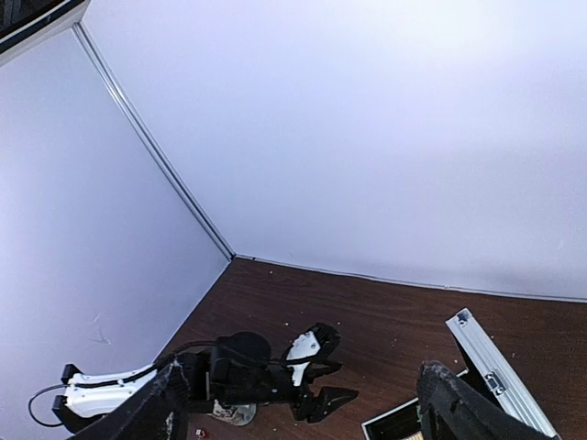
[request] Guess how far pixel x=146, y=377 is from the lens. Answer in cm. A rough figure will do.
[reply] 36 centimeters
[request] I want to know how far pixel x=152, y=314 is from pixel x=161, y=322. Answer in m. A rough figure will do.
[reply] 0.04 meters
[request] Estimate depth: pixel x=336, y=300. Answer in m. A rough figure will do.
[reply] 0.74 meters
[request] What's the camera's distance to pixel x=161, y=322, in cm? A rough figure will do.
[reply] 90 centimeters
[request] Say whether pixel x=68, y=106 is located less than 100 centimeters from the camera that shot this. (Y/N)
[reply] Y
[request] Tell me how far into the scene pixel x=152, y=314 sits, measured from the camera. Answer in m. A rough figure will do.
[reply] 0.88 meters
